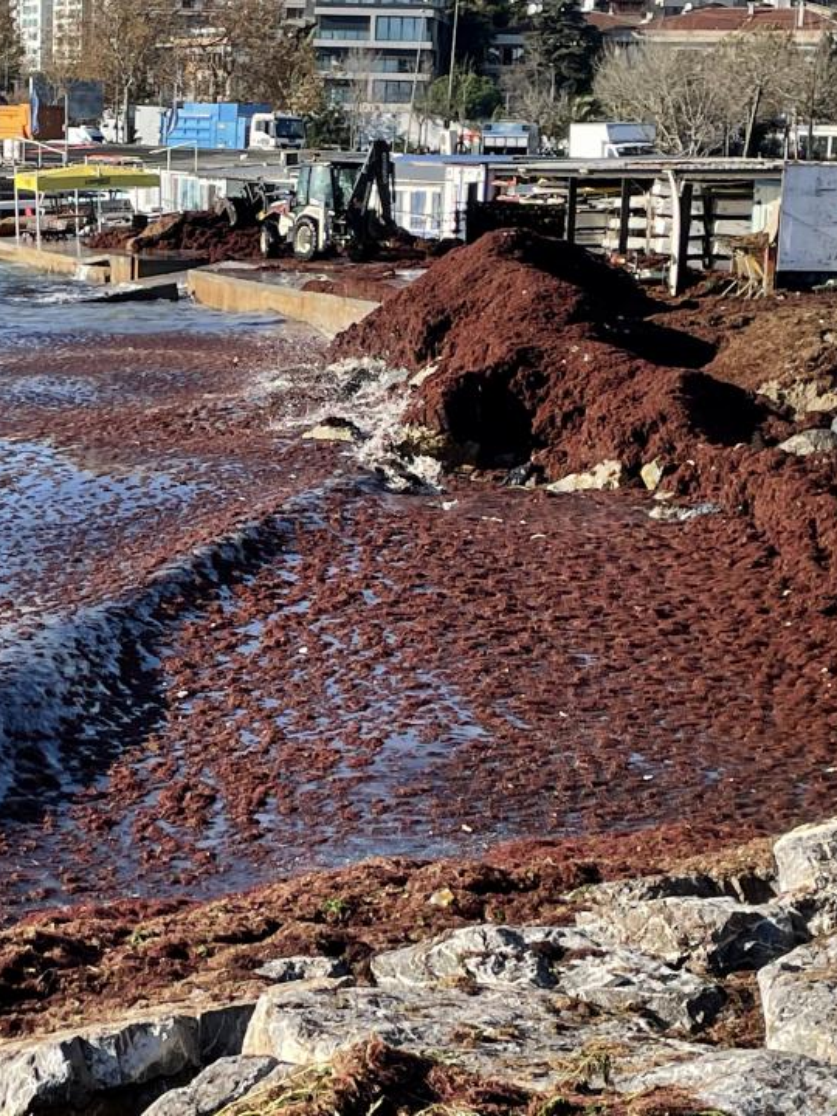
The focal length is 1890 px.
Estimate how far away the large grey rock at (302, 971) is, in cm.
651.6
